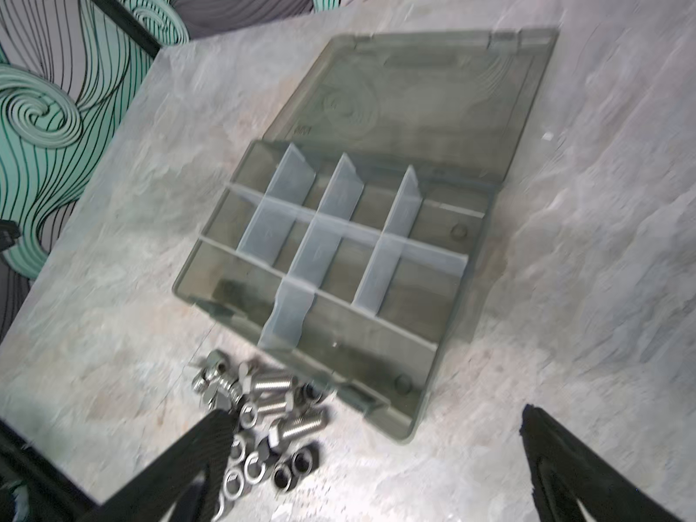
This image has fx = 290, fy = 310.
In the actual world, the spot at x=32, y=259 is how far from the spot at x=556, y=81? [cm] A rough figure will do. 90 centimeters.
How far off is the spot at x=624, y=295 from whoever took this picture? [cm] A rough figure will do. 21 centimeters.
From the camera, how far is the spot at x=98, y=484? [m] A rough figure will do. 0.37 meters.
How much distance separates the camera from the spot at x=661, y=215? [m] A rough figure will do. 0.21 meters.
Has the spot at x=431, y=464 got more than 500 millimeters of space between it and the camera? No.
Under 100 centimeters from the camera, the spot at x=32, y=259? Yes.
